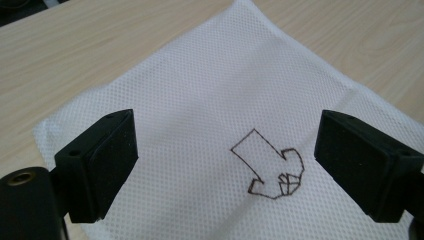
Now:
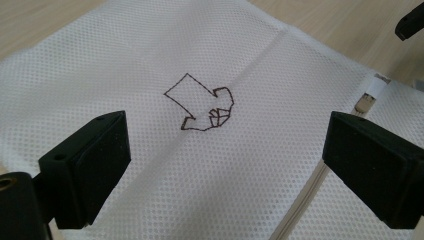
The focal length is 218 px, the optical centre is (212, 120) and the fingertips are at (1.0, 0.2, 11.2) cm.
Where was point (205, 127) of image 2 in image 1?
[275, 195]
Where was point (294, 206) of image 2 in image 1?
out of view
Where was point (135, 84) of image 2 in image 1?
[200, 135]
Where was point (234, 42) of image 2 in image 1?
[301, 98]
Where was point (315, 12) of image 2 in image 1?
[384, 69]
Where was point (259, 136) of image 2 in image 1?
[333, 212]
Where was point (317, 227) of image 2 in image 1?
out of view
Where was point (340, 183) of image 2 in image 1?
out of view
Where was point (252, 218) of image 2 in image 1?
out of view
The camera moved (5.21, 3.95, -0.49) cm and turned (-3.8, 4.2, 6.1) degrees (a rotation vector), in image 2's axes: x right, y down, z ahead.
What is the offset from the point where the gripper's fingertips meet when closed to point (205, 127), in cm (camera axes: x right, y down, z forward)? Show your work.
Match in image 1: (275, 195)
Lens distortion: small
With the camera's turn undone = (275, 195) rotated by (3.8, -4.2, -6.1) degrees = (264, 172)
Parallax in x = 264 - 205 = 59 px
Pixels from centre = 264 - 212 = 52 px
Depth = (focal length × move right - pixels from centre × move ahead) / parallax = (218 × 5.21 - 52 × (-0.49)) / 59 = (1135.78 - (-25.48)) / 59 = 1161.26 / 59 = 19.7 cm
Right of the camera = (x - centre x) × depth / focal length = (205 - 212) × 19.7 / 218 = -0.6 cm
Down from the camera = (y - centre y) × depth / focal length = (127 - 120) × 19.7 / 218 = 0.6 cm
From the fingertips = (right, down, depth) - fingertips = (-0.6, 0.6, 19.7) - (1.0, 0.2, 11.2) = (-1.6, 0.4, 8.5) cm
Between the fingers? no
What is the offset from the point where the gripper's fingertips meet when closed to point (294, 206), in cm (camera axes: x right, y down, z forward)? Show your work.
Match in image 1: out of view, so can't triangulate
Estimated depth ≈ 17.6 cm
Right of the camera = (x - centre x) × depth / focal length = (294 - 212) × 17.6 / 218 = 6.6 cm
Down from the camera = (y - centre y) × depth / focal length = (206 - 120) × 17.6 / 218 = 6.9 cm
From the fingertips = (right, down, depth) - fingertips = (6.6, 6.9, 17.6) - (1.0, 0.2, 11.2) = (5.6, 6.7, 6.4) cm
Between the fingers? no
